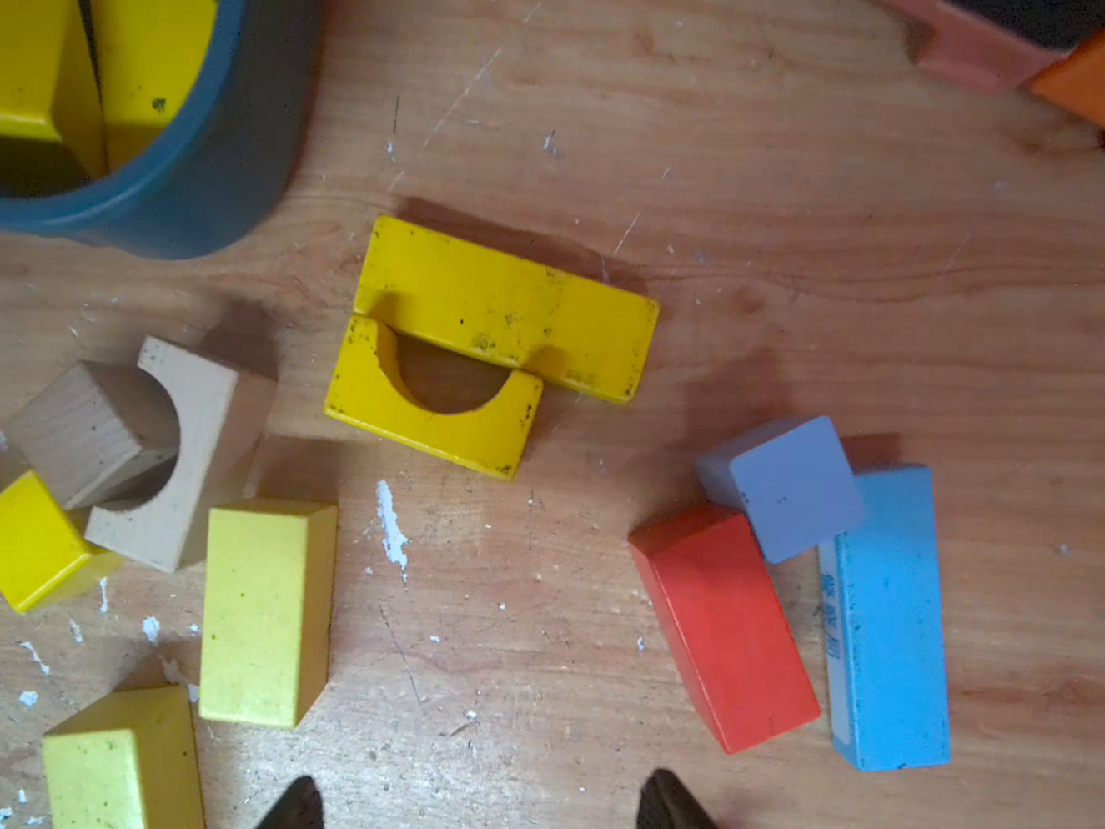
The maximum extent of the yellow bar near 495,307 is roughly 9.0 centimetres.
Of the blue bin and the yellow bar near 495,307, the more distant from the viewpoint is the yellow bar.
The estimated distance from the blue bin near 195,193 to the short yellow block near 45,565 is 10.9 centimetres.
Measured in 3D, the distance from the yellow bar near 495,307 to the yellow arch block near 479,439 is 4.1 centimetres.
